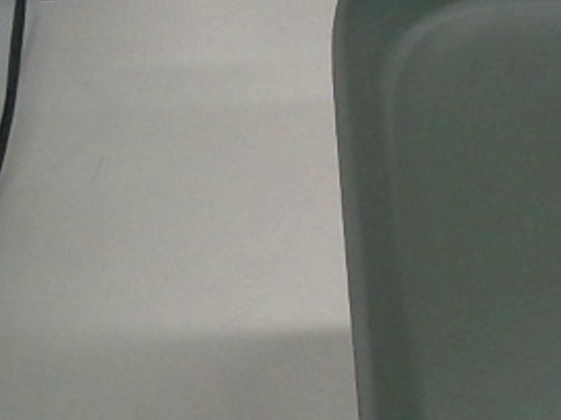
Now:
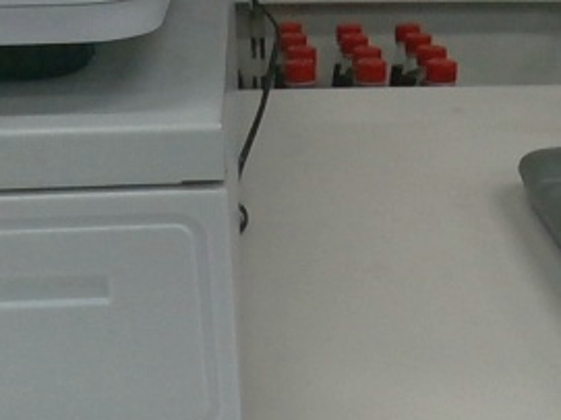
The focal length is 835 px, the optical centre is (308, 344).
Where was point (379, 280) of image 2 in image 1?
out of view
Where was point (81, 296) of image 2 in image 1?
out of view
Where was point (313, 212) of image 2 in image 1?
[75, 290]
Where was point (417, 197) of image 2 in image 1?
[229, 249]
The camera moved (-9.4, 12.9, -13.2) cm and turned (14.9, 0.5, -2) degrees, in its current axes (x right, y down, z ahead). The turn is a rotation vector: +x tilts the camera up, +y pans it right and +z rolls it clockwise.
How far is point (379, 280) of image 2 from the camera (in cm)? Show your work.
In image 1: out of view, so can't triangulate
Estimated depth ~ 37.3 cm
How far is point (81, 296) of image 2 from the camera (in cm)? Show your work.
In image 1: out of view, so can't triangulate
Estimated depth ~ 21.2 cm
